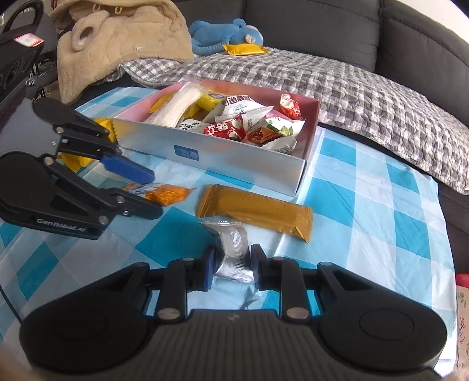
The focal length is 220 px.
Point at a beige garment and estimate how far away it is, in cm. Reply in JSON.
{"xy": [103, 40], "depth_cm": 52.8}
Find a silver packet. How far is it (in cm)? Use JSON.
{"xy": [233, 256], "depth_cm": 12.9}
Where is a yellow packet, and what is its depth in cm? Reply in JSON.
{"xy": [241, 49], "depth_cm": 53.3}
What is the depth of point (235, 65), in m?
0.41
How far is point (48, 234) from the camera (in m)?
0.17
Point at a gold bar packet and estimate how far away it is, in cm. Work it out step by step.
Pixel: (271, 213)
Edges: (201, 199), (311, 224)
Apparent size = sqrt((311 - 201)^2 + (224 - 199)^2) = 113 px
True size: about 10.5 cm
Distance = focal length * true size / apparent size = 220 * 10.5 / 113 = 20.4 cm
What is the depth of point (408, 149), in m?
0.28
